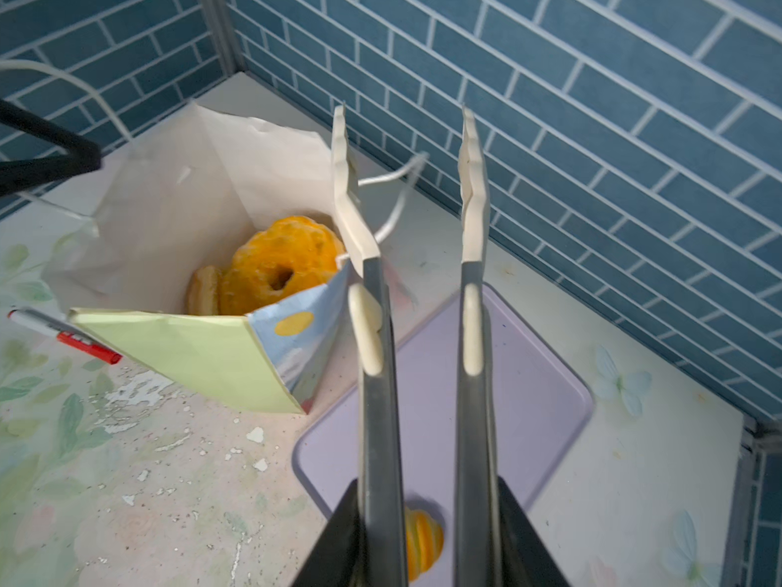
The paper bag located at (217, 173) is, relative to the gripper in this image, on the left.
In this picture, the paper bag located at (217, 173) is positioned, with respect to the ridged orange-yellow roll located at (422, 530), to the left.
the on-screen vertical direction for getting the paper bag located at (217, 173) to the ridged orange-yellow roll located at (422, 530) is down
